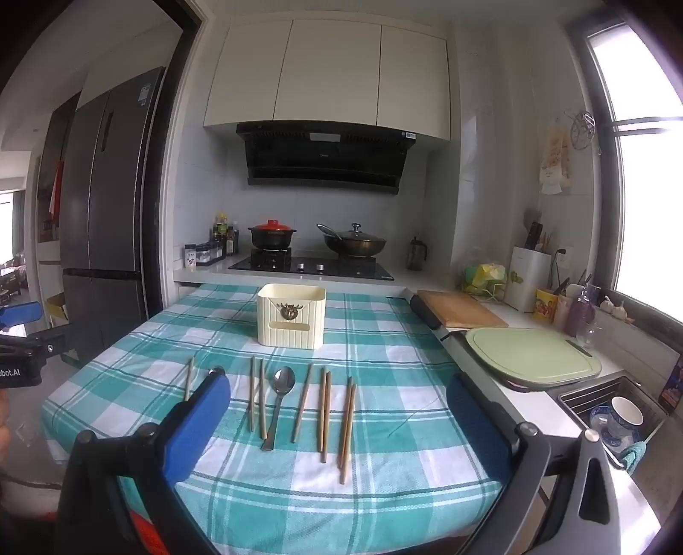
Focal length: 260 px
pixel [409, 187] depth (from camera) (inches): 58.7
pixel [486, 173] depth (from camera) (inches): 39.4
pixel [337, 488] depth (from camera) (inches): 10.4
pixel [464, 396] depth (from camera) (inches): 3.6
pixel [353, 374] depth (from camera) (inches): 21.0
pixel [139, 295] depth (from camera) (inches): 38.8
pixel [161, 454] distance from lens (inches): 2.1
